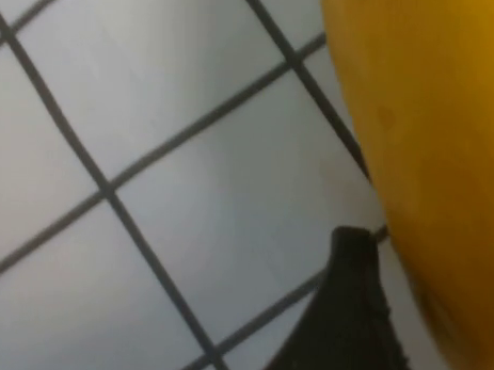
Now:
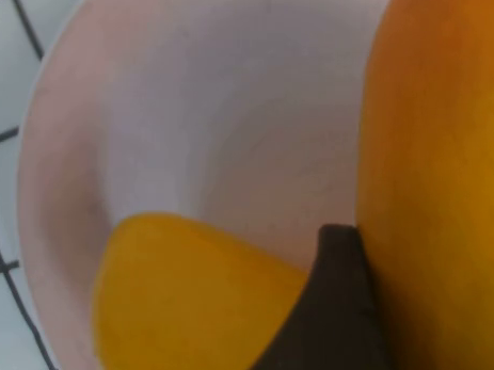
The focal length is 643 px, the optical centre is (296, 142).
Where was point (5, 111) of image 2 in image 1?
out of view
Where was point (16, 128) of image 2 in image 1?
out of view
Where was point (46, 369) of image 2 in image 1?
out of view
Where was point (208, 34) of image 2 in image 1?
out of view
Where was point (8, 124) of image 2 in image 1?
out of view
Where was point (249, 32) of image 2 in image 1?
out of view
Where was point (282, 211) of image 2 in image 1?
out of view
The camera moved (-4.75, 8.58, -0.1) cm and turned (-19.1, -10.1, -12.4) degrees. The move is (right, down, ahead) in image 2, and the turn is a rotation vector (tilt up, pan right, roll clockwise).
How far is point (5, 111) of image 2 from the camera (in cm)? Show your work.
Same point in image 1: out of view, so can't triangulate
Estimated depth ≈ 21.0 cm
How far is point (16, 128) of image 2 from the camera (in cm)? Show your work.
Same point in image 1: out of view, so can't triangulate
Estimated depth ≈ 21.0 cm
